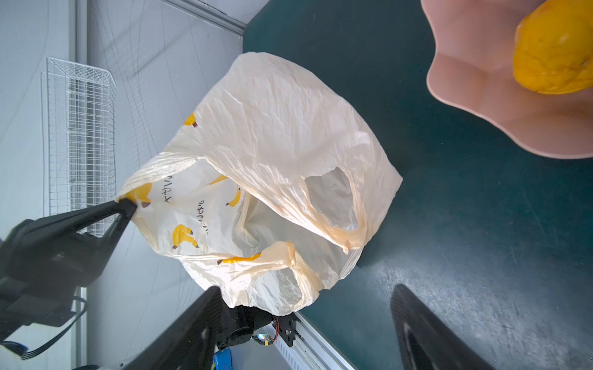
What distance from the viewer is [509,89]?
18.3 cm

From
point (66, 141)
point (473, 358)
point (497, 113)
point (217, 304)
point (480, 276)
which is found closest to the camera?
point (473, 358)

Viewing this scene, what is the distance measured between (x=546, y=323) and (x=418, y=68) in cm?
27.6

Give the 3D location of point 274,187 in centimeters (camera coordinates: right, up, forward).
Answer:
(-2.6, -0.8, 18.2)

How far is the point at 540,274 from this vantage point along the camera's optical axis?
185 mm

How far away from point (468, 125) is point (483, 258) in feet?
0.437

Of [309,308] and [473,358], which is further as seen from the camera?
[309,308]

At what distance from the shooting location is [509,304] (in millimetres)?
200

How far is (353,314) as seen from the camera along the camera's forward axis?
1.113 ft

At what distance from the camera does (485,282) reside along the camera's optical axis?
0.214 m

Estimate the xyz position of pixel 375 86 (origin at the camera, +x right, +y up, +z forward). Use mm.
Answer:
(109, 131, 318)

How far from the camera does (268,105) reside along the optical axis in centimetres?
19.8

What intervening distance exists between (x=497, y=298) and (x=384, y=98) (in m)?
0.255

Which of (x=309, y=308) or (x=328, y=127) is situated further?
(x=309, y=308)

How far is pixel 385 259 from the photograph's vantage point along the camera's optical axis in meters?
0.299

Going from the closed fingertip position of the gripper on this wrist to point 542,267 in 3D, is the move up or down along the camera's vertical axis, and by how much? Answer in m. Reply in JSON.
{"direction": "down", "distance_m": 0.024}

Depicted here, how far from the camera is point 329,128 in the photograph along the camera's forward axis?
0.643 feet

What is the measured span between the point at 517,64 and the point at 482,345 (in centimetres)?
25.1

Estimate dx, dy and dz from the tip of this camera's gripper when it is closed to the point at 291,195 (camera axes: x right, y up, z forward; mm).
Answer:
(-10, 37, 87)

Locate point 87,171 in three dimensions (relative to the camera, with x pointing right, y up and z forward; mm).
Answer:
(-530, 14, 507)

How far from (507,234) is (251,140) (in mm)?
261

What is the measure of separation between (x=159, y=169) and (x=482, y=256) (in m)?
0.346

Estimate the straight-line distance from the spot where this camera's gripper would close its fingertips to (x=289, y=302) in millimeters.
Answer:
179

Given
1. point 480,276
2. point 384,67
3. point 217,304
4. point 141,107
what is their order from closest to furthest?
point 217,304 < point 480,276 < point 384,67 < point 141,107

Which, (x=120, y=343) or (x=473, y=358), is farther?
(x=120, y=343)

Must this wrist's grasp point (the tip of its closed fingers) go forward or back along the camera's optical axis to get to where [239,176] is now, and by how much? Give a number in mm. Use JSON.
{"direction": "forward", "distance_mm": 91}

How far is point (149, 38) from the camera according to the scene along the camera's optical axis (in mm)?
566
